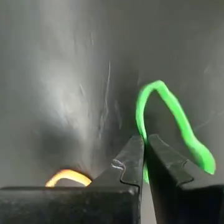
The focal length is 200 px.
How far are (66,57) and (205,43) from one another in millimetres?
90

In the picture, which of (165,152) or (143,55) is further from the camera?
(143,55)

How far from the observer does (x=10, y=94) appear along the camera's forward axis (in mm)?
130

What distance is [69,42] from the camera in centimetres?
12.8

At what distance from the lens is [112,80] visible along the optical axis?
12.8 centimetres

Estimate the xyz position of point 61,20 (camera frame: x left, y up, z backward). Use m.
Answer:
(0.031, 0.057, -0.128)

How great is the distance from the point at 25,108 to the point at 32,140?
20 mm

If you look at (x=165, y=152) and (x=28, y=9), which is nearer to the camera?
(x=165, y=152)

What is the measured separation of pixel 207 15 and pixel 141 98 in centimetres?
7.0

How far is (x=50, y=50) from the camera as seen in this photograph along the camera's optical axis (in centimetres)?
12.8

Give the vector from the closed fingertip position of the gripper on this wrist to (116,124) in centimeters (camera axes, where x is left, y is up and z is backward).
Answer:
(1.6, 1.0, -2.1)

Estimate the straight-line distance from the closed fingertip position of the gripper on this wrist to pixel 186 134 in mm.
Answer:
31

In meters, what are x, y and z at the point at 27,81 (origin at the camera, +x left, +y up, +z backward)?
(0.052, 0.019, -0.129)

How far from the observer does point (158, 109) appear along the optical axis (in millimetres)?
125

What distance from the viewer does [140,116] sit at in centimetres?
12.1

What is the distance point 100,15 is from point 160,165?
0.327 ft

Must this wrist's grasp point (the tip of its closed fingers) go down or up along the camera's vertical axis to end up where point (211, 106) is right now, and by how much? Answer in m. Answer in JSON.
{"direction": "up", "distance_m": 0.022}

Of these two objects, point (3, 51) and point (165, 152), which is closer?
point (165, 152)

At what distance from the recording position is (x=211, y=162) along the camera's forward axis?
12.3 cm

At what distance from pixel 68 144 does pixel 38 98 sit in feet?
0.11

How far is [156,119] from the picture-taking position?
125 mm

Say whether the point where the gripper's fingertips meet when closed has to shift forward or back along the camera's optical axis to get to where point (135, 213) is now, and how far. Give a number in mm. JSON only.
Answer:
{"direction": "back", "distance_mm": 71}

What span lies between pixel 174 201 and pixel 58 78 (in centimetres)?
9.9

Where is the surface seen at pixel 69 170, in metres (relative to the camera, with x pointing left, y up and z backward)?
(0.026, -0.037, -0.128)

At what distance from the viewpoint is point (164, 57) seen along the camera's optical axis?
5.02 inches
